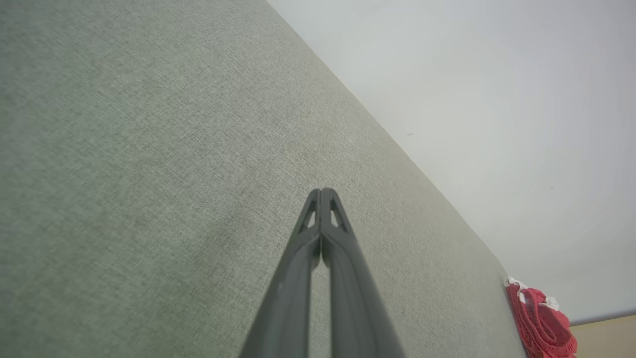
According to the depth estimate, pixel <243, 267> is 14 centimeters from the camera.
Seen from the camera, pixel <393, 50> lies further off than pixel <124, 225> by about 39 centimeters.
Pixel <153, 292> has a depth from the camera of 11 centimeters.
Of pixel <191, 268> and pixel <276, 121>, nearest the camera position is pixel <191, 268>.
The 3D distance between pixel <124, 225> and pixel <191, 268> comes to 4 centimeters.
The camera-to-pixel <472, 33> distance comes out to 46 centimeters.
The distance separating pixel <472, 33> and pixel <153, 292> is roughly 63 centimeters.
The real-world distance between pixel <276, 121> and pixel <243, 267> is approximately 13 centimeters.
